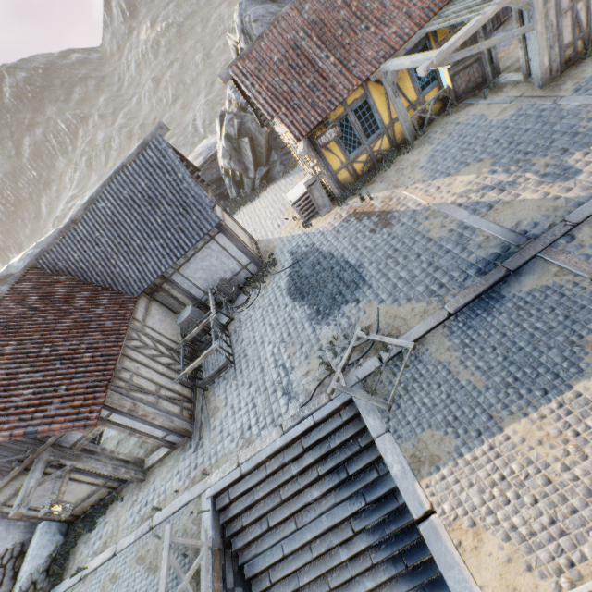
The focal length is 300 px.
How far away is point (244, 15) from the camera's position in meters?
15.7

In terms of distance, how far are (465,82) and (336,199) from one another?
19.4ft

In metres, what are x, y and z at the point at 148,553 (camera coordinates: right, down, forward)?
(-3.69, 6.45, 7.41)

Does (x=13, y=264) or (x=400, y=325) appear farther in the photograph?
(x=13, y=264)

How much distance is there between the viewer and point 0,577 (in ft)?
27.5

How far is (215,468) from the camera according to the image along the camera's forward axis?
305 inches

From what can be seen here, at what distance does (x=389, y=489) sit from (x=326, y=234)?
8223 mm

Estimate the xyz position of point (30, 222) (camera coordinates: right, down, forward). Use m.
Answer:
(-62.67, -17.39, 70.00)

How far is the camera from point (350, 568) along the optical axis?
6.13 metres

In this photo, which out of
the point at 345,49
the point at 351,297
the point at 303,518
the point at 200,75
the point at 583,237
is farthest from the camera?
the point at 200,75

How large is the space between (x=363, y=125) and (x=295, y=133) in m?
2.65

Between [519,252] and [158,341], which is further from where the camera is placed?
[158,341]

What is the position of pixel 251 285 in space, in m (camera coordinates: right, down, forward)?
(-1.89, -0.45, 12.45)

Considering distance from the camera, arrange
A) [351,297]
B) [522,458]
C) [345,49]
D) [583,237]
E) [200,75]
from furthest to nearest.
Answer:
[200,75]
[345,49]
[351,297]
[583,237]
[522,458]

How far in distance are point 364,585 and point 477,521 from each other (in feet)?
11.1

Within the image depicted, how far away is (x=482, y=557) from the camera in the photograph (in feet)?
13.1

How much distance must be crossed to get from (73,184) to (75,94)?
29.5m

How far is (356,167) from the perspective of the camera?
1167cm

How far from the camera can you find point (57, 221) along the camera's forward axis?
2164 inches

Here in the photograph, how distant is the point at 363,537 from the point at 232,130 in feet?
66.9

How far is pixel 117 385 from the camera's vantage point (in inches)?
310

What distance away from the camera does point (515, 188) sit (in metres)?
7.21

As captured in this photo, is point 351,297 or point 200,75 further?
point 200,75
